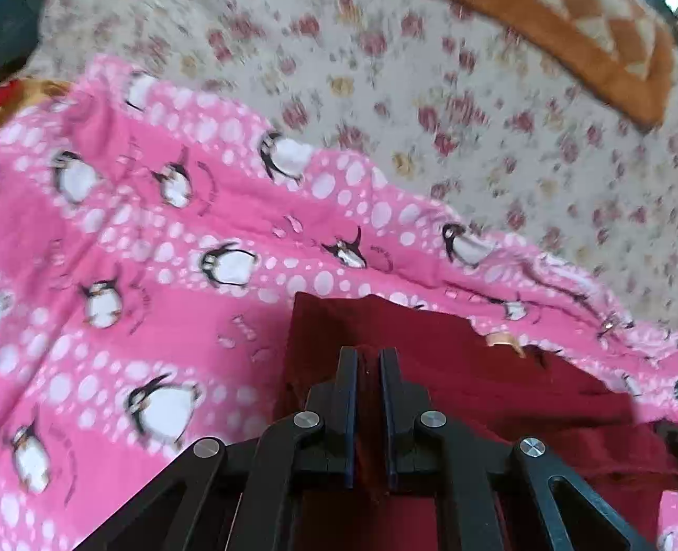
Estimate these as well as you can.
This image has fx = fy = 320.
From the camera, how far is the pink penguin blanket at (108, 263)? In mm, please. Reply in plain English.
The pink penguin blanket at (108, 263) sits 221 mm from the camera.
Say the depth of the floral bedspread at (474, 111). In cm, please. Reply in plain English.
From the lens, the floral bedspread at (474, 111) is about 27.5 cm away.
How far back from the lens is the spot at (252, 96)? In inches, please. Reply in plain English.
The camera sees the spot at (252, 96) at a depth of 11.1 in.
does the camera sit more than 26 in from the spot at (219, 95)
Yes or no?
no
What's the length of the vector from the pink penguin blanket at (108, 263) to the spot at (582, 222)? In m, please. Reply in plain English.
In the real scene, the pink penguin blanket at (108, 263) and the spot at (582, 222) are separated by 0.505 m, point to point.
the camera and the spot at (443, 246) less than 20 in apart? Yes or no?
yes
